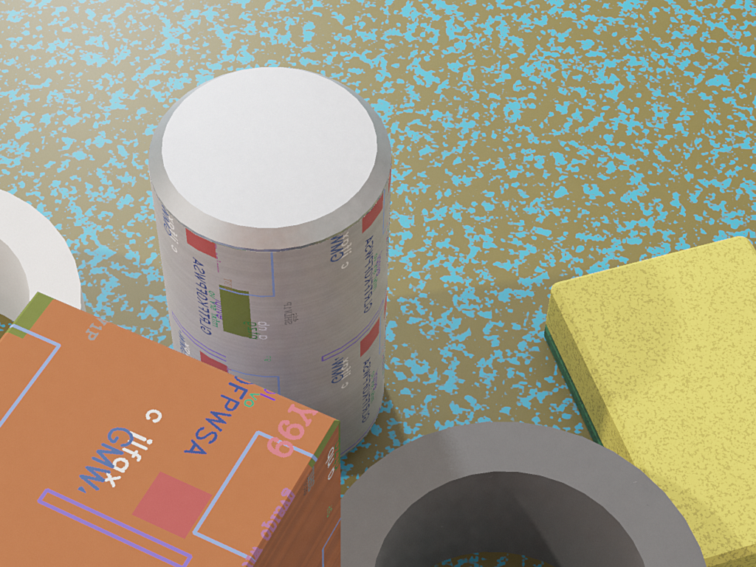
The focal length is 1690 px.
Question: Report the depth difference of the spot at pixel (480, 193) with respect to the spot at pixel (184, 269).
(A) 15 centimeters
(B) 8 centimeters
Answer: A

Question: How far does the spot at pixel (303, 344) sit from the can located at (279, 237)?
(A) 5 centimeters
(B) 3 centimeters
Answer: A

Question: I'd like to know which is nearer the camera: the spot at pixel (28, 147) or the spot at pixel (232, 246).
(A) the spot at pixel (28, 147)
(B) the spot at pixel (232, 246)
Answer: B

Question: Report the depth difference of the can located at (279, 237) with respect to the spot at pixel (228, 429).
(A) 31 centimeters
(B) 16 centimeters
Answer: B

